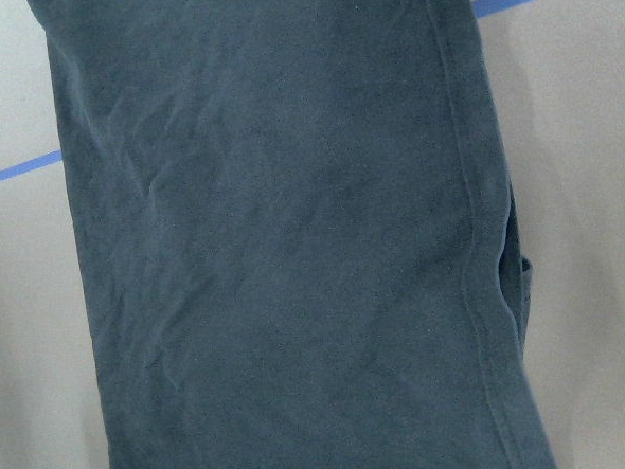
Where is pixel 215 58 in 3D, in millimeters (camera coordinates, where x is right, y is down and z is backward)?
(-68, -123, -342)

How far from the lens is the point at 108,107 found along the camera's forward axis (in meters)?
0.39

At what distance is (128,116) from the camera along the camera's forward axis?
38.1cm

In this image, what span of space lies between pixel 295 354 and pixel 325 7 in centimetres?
21.7

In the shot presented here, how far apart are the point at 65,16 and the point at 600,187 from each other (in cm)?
41.8

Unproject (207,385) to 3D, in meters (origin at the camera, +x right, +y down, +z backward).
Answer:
(-0.077, 0.110, -0.356)

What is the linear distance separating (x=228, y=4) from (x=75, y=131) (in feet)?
0.60

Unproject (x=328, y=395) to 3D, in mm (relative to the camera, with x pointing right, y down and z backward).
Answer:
(10, 101, -307)

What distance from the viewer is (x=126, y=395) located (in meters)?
0.41

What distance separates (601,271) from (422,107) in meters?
0.12

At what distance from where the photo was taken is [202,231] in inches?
13.92

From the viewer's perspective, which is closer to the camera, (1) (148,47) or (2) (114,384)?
(1) (148,47)

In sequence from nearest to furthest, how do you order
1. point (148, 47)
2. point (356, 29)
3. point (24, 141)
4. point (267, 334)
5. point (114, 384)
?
point (356, 29) < point (267, 334) < point (148, 47) < point (114, 384) < point (24, 141)

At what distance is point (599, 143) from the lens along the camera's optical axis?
0.775 ft

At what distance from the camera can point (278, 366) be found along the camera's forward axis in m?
0.32

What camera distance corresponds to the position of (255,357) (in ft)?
1.09

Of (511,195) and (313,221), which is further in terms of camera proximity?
(313,221)

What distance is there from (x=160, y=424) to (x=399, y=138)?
287 millimetres

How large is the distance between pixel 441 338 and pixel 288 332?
0.329 feet

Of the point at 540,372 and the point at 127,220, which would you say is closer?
the point at 540,372

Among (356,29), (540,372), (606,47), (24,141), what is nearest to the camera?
(606,47)

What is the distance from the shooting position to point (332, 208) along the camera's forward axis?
0.30 metres

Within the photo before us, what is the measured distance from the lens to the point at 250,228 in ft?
1.09
